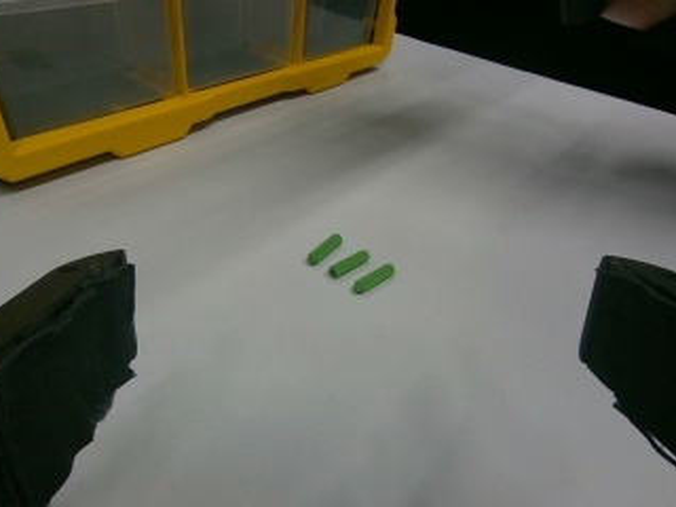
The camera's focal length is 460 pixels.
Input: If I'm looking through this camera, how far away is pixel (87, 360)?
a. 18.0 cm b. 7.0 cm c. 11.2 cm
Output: b
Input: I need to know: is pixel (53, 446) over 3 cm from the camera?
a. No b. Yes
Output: b
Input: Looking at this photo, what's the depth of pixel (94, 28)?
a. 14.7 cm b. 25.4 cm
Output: b
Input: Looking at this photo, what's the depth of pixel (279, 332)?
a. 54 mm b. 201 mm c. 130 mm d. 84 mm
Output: b
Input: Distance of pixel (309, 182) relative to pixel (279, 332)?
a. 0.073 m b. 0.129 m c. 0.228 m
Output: b
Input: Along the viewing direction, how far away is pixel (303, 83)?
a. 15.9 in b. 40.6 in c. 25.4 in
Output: a
